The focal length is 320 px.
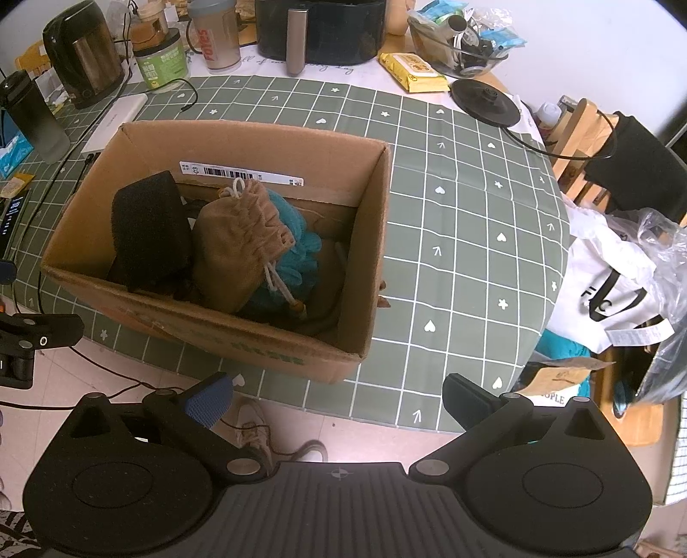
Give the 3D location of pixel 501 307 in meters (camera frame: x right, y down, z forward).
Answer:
(0.204, 0.012, 0.368)

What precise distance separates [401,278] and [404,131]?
26.0 centimetres

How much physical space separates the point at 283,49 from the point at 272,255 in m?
0.528

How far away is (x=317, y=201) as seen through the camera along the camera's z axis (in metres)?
0.297

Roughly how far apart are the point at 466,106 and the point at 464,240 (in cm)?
29.9

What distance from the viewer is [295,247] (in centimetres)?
26.2

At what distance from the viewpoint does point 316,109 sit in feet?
1.522

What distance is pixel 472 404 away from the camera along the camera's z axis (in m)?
0.099

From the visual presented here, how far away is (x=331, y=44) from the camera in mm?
462

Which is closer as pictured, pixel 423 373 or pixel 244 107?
pixel 423 373

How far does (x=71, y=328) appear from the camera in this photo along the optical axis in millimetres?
140

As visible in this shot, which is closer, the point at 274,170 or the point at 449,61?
the point at 274,170

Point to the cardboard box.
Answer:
(274,348)

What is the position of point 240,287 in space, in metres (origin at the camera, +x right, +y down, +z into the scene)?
(-0.074, -0.008, 0.237)

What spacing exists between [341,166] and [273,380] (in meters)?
0.219

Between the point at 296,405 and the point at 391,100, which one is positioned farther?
the point at 391,100

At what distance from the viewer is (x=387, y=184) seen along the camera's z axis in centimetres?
21.0

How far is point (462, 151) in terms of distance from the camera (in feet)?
1.483
